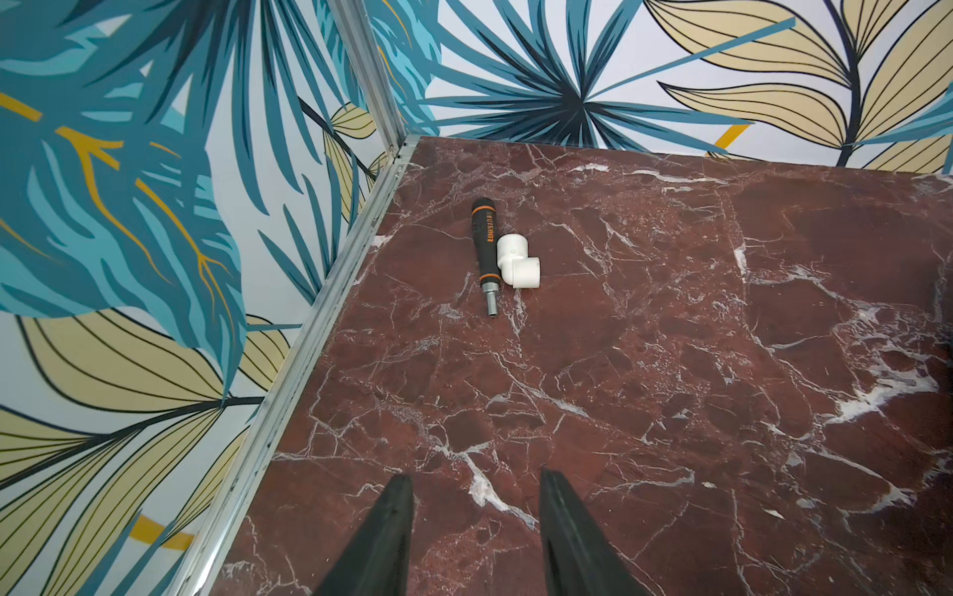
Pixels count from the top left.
Q: Going 100 millimeters along the direction the fingers point: short of the white plastic pipe elbow still?
A: Yes
Q: Which way is the white plastic pipe elbow from the fingertips, left or right, and how far (mm)?
A: Right: 49 millimeters
